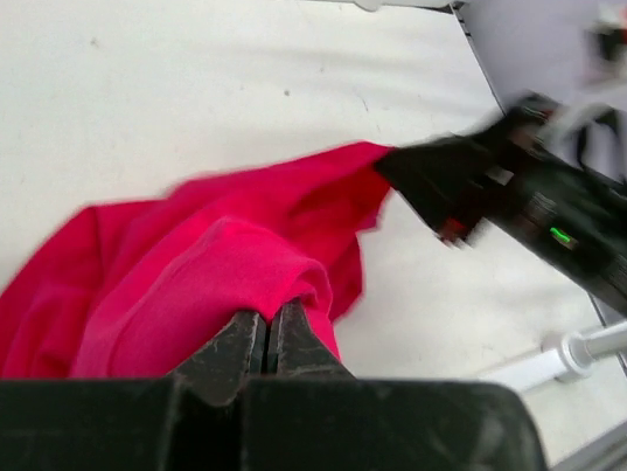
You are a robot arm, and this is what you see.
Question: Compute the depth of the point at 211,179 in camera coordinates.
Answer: Close to 42.3cm.

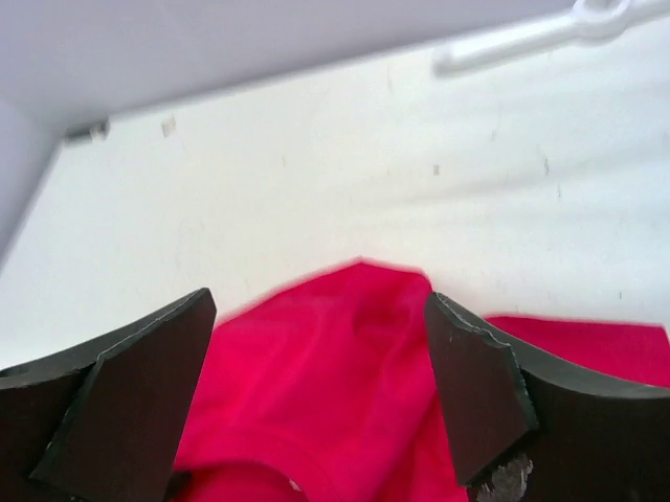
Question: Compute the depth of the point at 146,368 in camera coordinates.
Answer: Close to 9.9cm.

